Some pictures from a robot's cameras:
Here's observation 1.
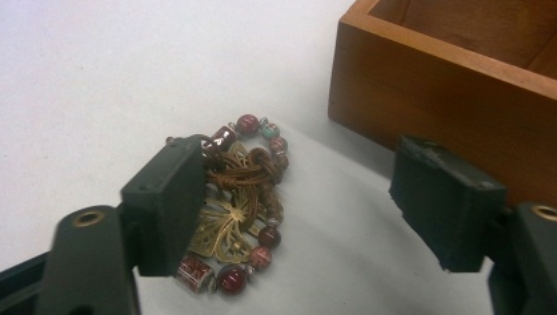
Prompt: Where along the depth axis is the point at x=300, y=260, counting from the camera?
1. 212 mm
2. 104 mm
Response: 2

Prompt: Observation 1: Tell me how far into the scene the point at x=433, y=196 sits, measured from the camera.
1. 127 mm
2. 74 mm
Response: 2

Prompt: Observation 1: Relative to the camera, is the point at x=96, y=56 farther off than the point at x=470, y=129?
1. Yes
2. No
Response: 1

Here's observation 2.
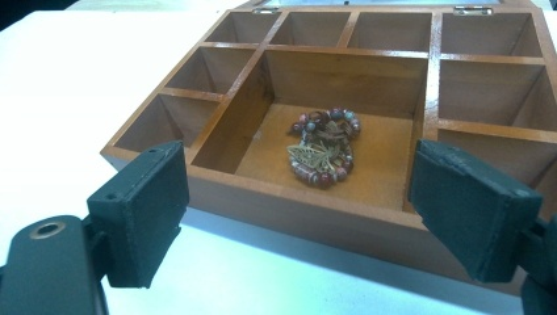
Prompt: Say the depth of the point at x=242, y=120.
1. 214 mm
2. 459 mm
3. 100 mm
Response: 1

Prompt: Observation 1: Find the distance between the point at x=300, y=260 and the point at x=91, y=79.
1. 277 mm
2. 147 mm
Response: 2

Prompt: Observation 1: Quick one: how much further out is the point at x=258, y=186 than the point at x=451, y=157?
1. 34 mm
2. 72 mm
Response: 1

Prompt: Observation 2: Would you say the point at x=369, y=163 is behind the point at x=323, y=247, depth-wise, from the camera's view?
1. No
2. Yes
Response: 2

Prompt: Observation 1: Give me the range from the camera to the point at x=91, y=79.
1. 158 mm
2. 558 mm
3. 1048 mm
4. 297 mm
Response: 1

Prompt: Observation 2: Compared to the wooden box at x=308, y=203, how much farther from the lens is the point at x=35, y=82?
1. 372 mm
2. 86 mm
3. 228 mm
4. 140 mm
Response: 3

